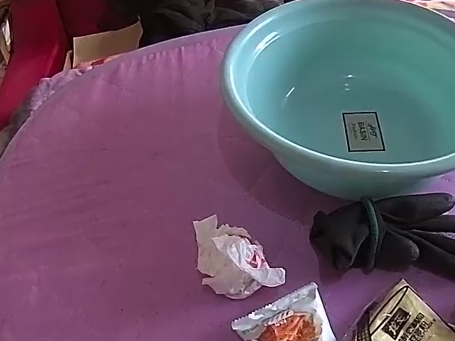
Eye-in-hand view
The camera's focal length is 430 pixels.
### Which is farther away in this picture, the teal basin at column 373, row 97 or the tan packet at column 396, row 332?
The teal basin, I'd say.

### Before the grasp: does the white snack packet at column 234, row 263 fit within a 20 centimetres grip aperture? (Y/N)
Y

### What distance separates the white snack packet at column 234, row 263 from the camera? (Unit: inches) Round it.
The depth is 12 inches.

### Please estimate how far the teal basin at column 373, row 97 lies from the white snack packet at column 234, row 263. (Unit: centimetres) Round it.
Best guess: 28 centimetres.

